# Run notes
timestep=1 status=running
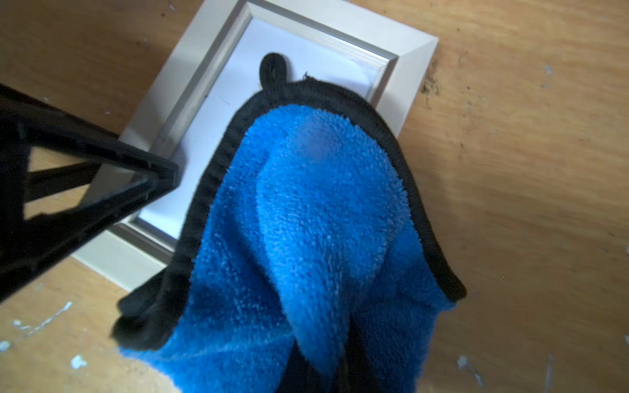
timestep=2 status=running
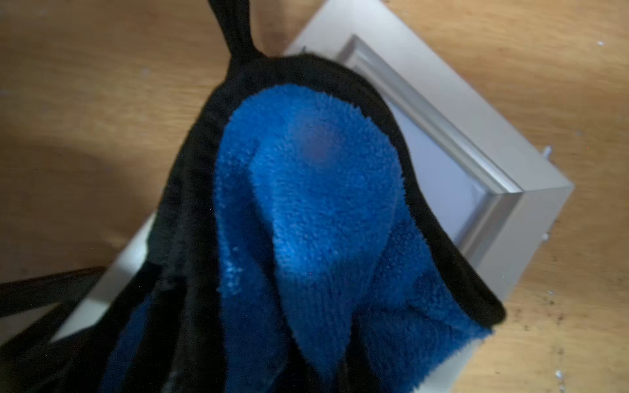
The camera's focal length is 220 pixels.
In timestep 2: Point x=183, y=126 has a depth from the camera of 10.9 centimetres.
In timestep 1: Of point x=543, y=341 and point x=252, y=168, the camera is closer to point x=252, y=168.
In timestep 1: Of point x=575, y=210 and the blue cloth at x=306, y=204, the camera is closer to the blue cloth at x=306, y=204.
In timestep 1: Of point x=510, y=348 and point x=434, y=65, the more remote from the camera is point x=434, y=65.
